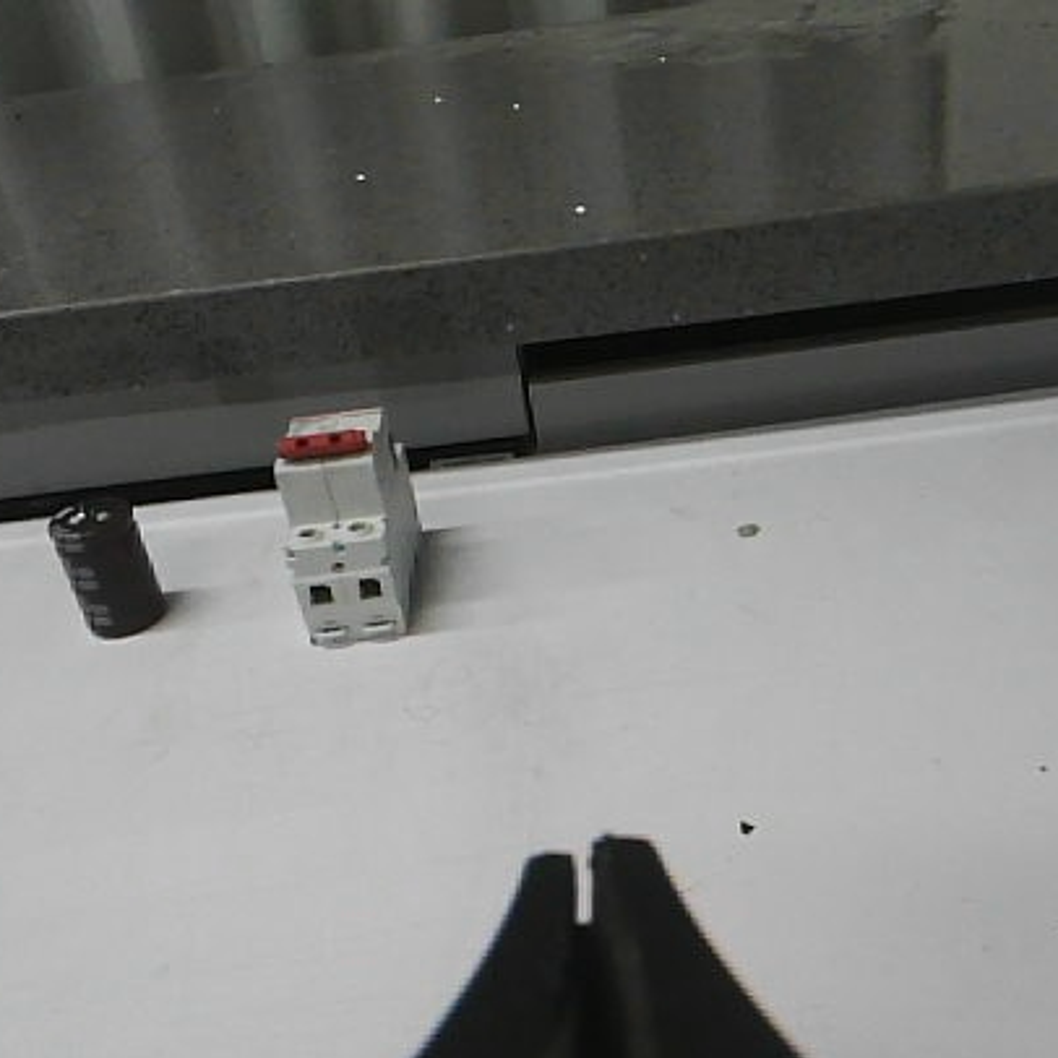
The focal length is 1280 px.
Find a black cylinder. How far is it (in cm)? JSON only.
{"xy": [97, 535], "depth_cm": 46.9}
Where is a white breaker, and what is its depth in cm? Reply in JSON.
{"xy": [340, 470], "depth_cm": 44.7}
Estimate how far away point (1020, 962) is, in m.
0.308
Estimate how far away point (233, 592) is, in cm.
50.9
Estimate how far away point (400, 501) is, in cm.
49.0
